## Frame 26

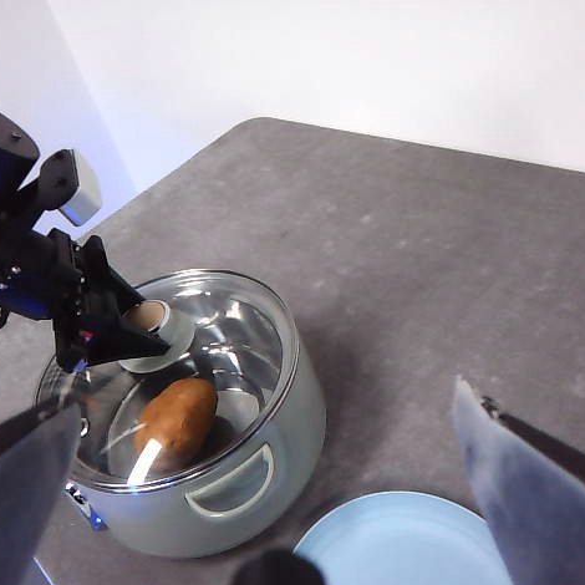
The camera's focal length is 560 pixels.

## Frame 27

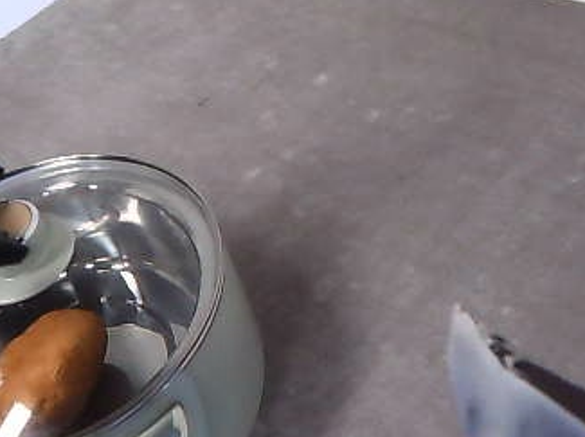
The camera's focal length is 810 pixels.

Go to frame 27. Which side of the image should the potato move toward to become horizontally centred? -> right
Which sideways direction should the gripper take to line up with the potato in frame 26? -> left
